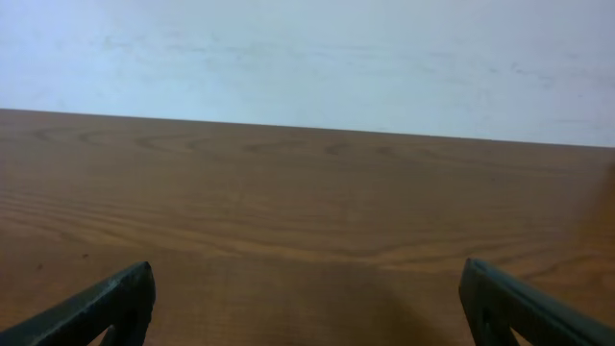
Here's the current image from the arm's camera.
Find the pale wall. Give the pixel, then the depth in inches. (307, 58), 21.2 inches
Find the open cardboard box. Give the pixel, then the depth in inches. Not in the image.
